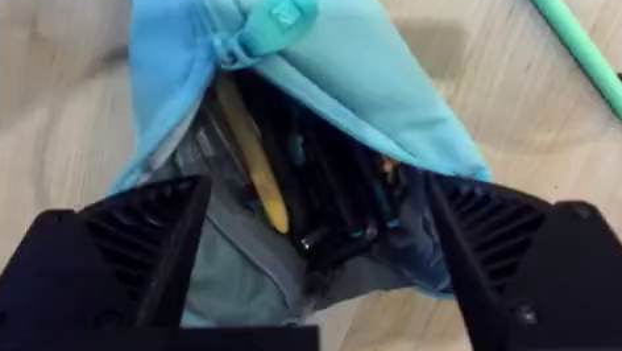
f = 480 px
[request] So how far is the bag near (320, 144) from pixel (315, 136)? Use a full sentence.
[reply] distance from the bag near (320, 144) to pixel (315, 136) is roughly 0.4cm
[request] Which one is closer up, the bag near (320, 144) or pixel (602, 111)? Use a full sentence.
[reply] Looking at the bag near (320, 144) and pixel (602, 111), the camera sits closer to the bag near (320, 144).
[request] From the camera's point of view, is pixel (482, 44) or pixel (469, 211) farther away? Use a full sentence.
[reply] Of pixel (469, 211) and pixel (482, 44), the camera is farther from pixel (482, 44).
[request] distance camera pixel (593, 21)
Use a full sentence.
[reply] Along the camera's viewing axis, pixel (593, 21) is 25.0cm out.
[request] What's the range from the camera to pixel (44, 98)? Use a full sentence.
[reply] From the viewpoint of this photo, pixel (44, 98) is 24.4cm away.
